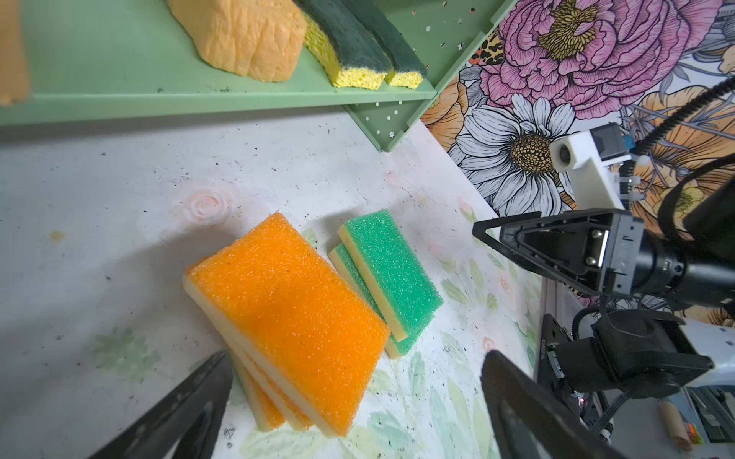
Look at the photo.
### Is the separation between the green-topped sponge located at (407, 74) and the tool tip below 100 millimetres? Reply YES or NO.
NO.

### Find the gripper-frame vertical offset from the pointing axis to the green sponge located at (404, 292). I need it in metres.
0.080 down

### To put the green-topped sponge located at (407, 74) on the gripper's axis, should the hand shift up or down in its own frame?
up

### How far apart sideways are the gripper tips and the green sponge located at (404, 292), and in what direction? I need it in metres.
0.046 to the right

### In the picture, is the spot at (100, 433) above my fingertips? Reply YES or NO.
NO.

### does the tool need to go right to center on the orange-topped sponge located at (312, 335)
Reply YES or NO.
NO.

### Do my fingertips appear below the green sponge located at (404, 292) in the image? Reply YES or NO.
YES.

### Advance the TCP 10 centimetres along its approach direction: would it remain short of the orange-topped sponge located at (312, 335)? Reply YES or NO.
NO.

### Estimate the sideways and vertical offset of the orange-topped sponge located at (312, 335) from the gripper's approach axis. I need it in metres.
0.026 to the left, 0.038 down

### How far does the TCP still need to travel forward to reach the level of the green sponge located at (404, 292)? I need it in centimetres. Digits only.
13.1

